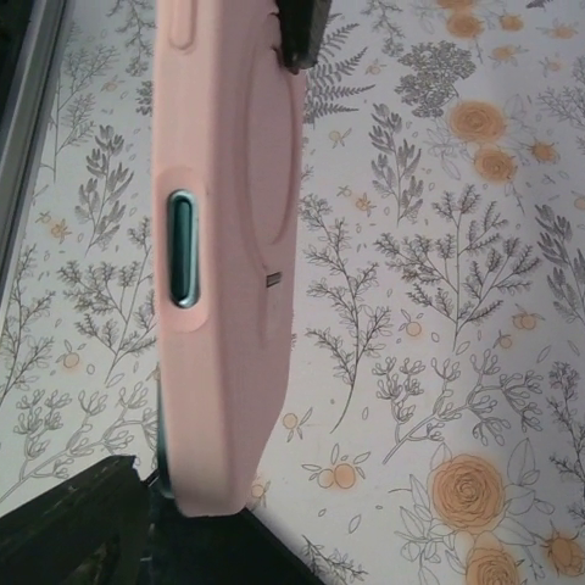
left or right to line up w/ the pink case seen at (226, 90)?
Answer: left
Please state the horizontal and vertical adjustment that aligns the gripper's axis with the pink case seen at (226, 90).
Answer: 26 mm to the left, 65 mm up
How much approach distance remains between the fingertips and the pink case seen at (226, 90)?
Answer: 21 mm
